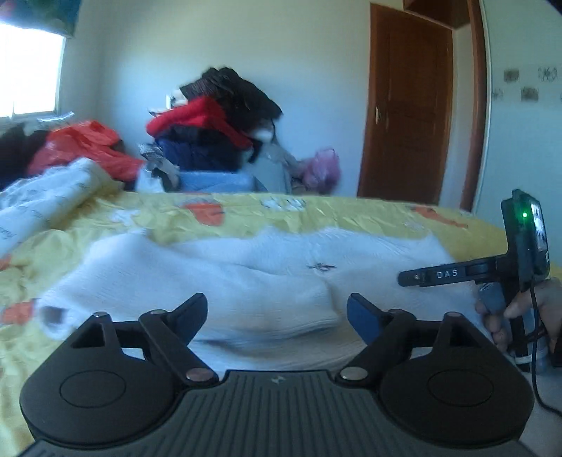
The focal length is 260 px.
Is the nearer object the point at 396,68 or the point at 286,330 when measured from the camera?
the point at 286,330

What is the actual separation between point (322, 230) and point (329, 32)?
2251 millimetres

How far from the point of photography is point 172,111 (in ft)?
4.920

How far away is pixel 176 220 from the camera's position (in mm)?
427

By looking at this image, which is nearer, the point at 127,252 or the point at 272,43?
the point at 127,252

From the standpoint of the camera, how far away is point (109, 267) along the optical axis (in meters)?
0.229

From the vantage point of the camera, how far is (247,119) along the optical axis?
1.722 meters

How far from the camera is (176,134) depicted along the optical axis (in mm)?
1460

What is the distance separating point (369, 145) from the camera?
2.146 meters

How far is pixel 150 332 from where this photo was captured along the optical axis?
0.260 ft

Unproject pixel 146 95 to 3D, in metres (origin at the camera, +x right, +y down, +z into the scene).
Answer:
(-1.224, -1.317, 2.017)

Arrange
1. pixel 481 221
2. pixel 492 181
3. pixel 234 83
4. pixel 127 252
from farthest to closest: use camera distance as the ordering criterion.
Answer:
pixel 234 83 → pixel 492 181 → pixel 481 221 → pixel 127 252

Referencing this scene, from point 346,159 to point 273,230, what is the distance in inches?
80.26

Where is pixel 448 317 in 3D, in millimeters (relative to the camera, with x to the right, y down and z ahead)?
(68, 32, 86)

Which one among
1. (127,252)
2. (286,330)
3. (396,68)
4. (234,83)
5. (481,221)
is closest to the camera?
(286,330)

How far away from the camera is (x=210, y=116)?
1450 mm

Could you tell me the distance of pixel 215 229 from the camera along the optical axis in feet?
1.387

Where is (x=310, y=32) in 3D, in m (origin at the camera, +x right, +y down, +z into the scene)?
(0.294, -1.756, 1.788)

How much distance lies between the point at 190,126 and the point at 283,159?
690mm

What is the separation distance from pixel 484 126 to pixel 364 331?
1.536 meters

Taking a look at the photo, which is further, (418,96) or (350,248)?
(418,96)

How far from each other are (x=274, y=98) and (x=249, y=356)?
224.6 centimetres

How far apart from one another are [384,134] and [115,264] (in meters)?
2.374
